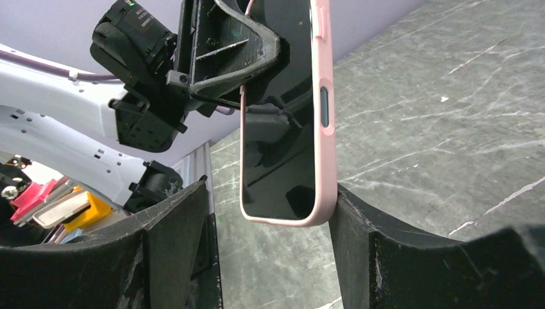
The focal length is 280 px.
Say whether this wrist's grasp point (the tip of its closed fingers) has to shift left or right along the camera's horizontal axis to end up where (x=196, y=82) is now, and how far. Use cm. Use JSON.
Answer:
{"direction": "left", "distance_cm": 5.2}

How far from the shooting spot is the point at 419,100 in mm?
455

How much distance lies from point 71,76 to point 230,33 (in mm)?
235

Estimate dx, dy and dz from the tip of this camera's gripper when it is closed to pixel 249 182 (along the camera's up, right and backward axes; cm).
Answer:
(0.1, -1.1, -1.8)

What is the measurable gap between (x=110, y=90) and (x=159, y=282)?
293 millimetres

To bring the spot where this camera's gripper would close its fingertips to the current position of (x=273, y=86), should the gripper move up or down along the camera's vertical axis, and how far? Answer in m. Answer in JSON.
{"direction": "up", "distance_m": 0.056}

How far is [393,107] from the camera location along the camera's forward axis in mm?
478

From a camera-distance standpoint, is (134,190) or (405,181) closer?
(405,181)

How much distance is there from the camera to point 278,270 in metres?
0.374

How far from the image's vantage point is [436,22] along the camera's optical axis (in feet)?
1.941

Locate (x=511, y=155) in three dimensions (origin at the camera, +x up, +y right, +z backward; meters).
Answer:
(-0.003, 0.269, -0.318)

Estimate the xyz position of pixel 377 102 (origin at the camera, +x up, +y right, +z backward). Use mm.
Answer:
(94, 183, -509)

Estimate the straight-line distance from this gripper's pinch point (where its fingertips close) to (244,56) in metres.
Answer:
0.084

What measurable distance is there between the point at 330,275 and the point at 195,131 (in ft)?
1.766

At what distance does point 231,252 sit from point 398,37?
0.575 m

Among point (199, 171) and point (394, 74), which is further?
point (199, 171)

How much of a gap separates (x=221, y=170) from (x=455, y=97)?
18.34 inches

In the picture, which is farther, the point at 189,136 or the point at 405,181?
the point at 189,136

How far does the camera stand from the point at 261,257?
1.323ft

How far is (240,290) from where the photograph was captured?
1.256 ft

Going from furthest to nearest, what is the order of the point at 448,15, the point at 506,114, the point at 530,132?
the point at 448,15 → the point at 506,114 → the point at 530,132

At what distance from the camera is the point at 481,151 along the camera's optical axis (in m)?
0.340

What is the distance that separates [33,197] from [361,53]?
4.370ft

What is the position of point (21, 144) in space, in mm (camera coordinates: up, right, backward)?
(11, -332, -358)

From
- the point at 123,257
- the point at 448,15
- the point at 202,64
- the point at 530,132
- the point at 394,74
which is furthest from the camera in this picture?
the point at 448,15

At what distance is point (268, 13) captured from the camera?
0.557 feet

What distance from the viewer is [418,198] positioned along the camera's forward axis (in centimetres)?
34.1
